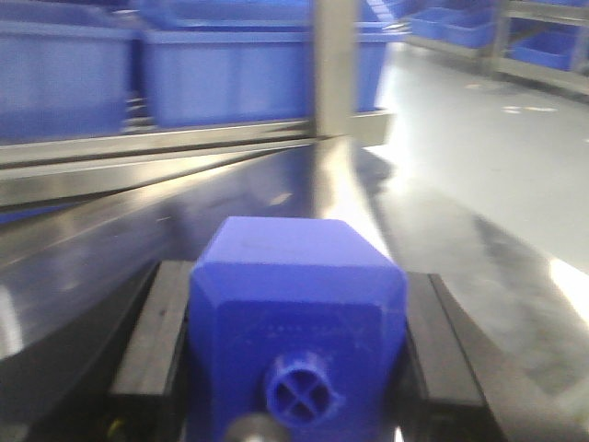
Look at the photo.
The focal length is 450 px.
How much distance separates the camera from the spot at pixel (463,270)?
18.3 in from the camera.
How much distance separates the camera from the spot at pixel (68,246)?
22.1 in from the camera.
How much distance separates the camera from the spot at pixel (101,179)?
25.4 in from the camera.
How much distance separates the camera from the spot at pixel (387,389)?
3.5 in from the camera.
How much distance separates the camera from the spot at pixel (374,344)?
3.3 in from the camera.
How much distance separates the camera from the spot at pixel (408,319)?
3.7 in from the camera.
